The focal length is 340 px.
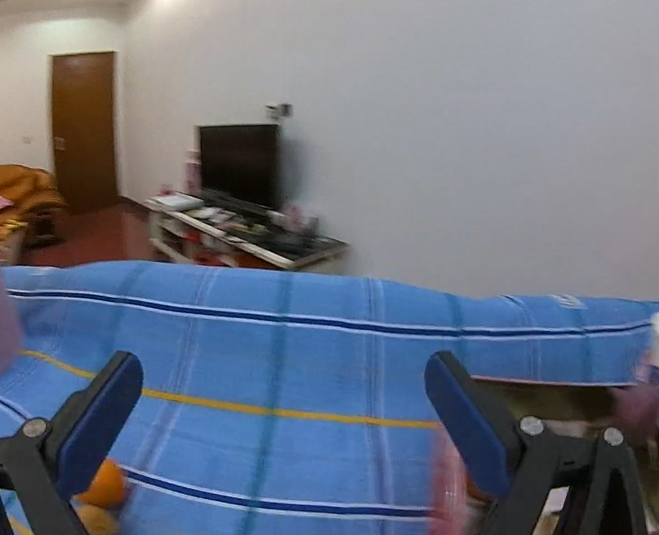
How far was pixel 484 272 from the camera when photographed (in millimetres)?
1220

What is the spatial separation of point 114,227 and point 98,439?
12.165 feet

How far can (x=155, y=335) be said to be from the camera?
0.265 m

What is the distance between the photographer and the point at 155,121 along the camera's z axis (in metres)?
2.707

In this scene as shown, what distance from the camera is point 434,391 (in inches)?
4.14

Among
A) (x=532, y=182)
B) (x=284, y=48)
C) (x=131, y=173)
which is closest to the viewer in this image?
(x=532, y=182)

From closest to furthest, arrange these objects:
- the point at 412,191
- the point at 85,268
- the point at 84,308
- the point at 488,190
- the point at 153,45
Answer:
1. the point at 84,308
2. the point at 85,268
3. the point at 488,190
4. the point at 412,191
5. the point at 153,45

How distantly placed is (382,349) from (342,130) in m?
1.377

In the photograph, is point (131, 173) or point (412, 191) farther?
point (131, 173)

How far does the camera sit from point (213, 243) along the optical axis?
1.777 meters

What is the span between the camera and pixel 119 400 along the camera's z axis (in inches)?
3.19

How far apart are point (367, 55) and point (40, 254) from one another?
3.030 metres

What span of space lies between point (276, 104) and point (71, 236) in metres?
2.572

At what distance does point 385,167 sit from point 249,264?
75.9 cm

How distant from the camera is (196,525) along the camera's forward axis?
0.143 metres

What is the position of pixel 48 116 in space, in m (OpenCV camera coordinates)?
(-3.213, -1.779, 2.650)

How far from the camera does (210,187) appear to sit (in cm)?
201.9

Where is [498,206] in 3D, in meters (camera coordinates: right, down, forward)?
(0.621, -0.215, 1.118)

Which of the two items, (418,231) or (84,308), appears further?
(418,231)

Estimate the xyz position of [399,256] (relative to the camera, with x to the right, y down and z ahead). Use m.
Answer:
(0.305, -0.045, 1.452)

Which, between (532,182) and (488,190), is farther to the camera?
(488,190)

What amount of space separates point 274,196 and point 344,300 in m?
1.446

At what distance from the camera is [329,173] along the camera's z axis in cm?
158.4
